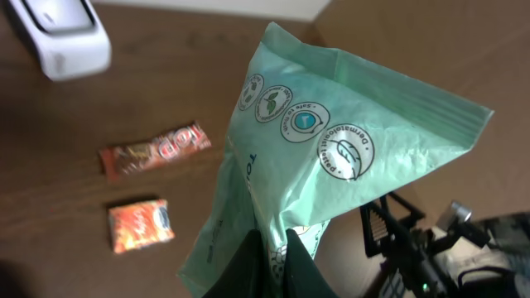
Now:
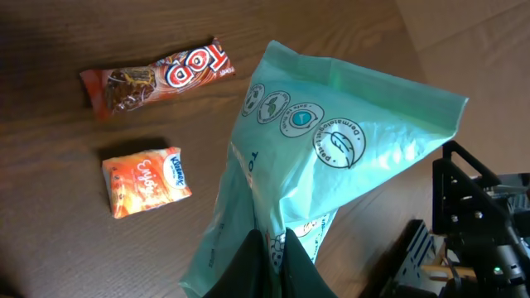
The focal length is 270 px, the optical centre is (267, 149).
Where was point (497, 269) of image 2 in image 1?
[425, 286]
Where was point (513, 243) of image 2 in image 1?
[425, 258]
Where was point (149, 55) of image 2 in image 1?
[147, 136]
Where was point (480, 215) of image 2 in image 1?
[394, 237]
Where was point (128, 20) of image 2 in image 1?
[134, 114]
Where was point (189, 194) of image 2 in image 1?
[172, 235]
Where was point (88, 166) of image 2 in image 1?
[98, 217]
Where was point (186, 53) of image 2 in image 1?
[173, 131]
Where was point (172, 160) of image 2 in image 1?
[160, 209]
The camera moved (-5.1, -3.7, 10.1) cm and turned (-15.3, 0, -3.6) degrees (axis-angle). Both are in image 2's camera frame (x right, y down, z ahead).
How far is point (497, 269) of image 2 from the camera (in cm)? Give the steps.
In image 1: (425, 286)
Lens distortion: small
Corrected for the turn = (425, 286) rotated by (15.3, 0, 3.6) degrees = (404, 213)
Shift in x = 404 - 497 = -93 px
Pixels from centre = 404 - 267 = 137 px
Depth = (focal length · move right - pixels from centre · move ahead) / shift = (270 · (-5.1) - 137 · 10.1) / (-93) = (-1377 - 1383.7) / (-93) = -2760.7 / (-93) = 29.7 cm
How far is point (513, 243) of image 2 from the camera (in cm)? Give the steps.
In image 1: (425, 258)
Lens distortion: small
Corrected for the turn = (425, 258) rotated by (15.3, 0, 3.6) degrees = (409, 189)
Shift in x = 409 - 513 = -104 px
Pixels from centre = 409 - 267 = 142 px
Depth = (focal length · move right - pixels from centre · move ahead) / shift = (270 · (-5.1) - 142 · 10.1) / (-104) = (-1377 - 1434.2) / (-104) = -2811.2 / (-104) = 27.0 cm
